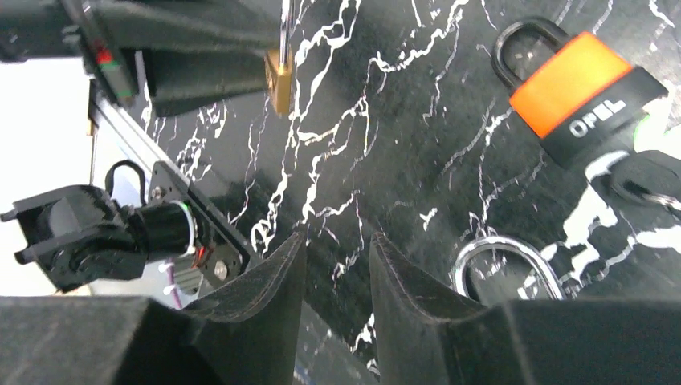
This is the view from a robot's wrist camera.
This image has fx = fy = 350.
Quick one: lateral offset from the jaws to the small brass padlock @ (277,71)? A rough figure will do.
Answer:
From here, 2 cm to the left.
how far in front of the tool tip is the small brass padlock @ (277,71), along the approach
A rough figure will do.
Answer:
8 cm or so.
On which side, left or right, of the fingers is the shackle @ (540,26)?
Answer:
I'd say right.
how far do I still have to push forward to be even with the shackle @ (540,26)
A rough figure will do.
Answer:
About 9 cm along the axis.
